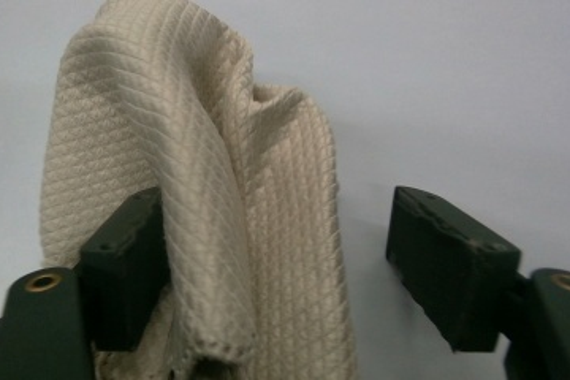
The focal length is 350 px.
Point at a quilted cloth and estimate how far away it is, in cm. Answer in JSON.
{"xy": [168, 122], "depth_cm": 8.2}
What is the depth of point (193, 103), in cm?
8.6
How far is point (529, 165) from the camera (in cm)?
12.2
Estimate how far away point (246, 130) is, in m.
0.102
